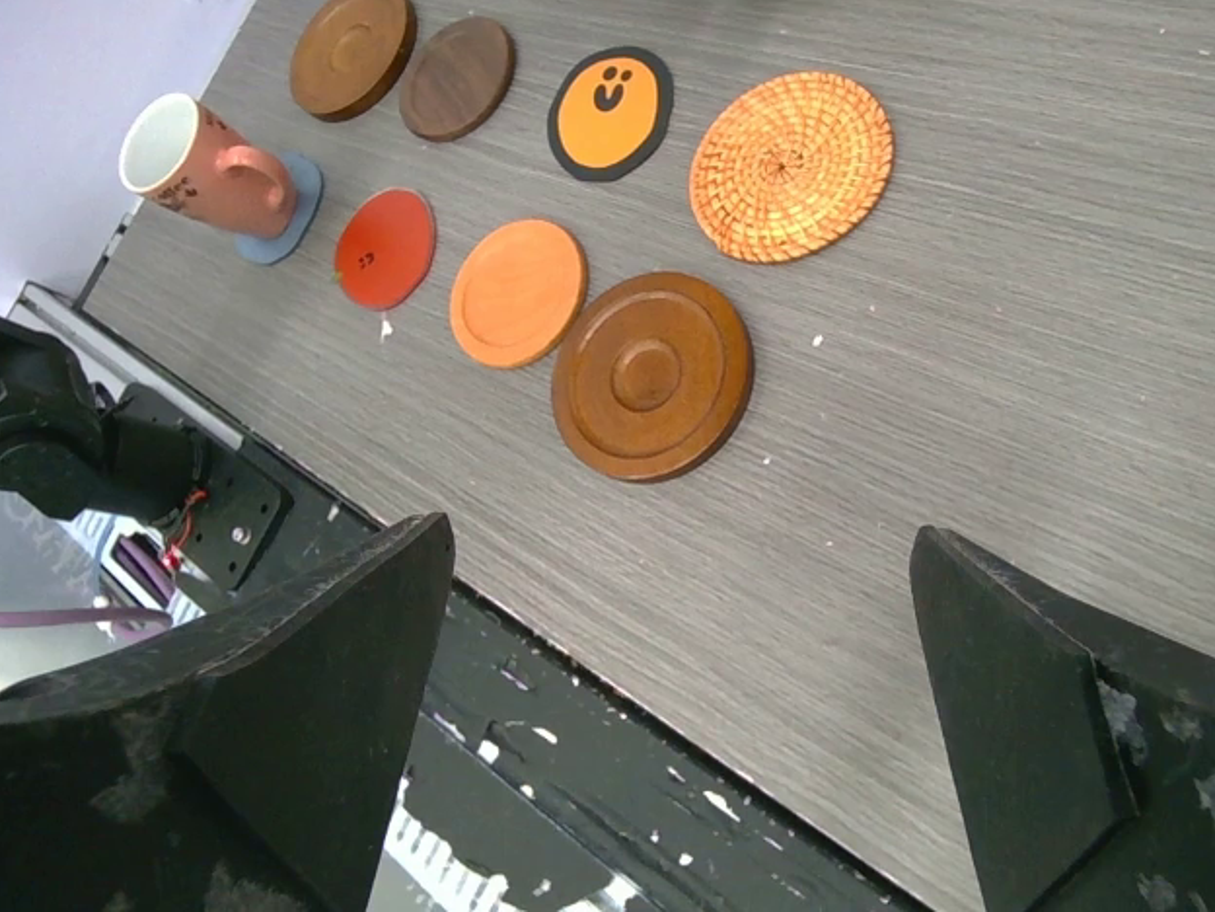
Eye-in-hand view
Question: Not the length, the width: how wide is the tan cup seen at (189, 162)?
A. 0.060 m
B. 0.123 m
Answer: A. 0.060 m

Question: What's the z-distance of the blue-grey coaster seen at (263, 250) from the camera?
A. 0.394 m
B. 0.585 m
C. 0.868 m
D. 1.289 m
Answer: B. 0.585 m

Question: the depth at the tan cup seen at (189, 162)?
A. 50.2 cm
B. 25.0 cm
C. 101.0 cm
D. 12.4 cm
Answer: A. 50.2 cm

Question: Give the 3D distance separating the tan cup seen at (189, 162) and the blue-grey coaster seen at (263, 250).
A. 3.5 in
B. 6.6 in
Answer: A. 3.5 in

